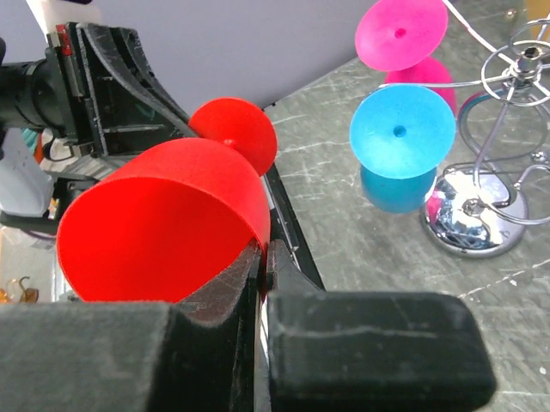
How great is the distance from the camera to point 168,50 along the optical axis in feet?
1.99

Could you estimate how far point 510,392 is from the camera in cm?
43.0

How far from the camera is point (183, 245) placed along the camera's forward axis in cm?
18.2

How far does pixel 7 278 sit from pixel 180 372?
2635mm

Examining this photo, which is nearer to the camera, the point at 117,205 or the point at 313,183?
the point at 117,205

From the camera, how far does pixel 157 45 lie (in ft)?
1.94

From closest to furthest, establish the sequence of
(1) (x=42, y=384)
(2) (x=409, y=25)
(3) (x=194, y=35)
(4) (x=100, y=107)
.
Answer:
(1) (x=42, y=384), (4) (x=100, y=107), (2) (x=409, y=25), (3) (x=194, y=35)

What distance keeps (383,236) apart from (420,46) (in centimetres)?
34.5

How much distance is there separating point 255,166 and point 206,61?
45.7 centimetres

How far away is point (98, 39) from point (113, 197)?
6.01 inches

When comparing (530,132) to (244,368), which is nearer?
(244,368)

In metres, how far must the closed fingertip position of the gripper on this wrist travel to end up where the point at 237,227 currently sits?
0.04

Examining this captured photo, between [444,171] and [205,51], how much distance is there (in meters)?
0.48

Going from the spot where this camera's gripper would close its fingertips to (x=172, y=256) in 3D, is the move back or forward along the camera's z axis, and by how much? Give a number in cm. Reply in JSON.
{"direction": "forward", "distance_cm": 2.8}

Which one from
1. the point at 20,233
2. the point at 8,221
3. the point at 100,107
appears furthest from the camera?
the point at 20,233

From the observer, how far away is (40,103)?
263 millimetres

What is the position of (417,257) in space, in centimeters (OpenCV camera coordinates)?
(21.4, 8.4, 53.0)

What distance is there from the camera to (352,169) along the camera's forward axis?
62.5 centimetres

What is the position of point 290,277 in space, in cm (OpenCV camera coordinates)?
(0.3, 2.1, 9.7)

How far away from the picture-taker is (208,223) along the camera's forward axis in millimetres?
187

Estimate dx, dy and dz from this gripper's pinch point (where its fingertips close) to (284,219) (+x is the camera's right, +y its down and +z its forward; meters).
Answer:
(0.009, 0.013, 0.491)

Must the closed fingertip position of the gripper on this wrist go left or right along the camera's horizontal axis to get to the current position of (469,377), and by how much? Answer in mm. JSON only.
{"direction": "right", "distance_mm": 20}

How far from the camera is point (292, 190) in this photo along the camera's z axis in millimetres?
657

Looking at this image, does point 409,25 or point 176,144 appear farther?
point 409,25

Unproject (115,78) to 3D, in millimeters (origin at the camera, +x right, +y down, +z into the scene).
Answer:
(-120, -90, 242)

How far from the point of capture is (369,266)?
551 mm

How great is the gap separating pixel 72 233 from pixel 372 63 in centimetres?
26.2
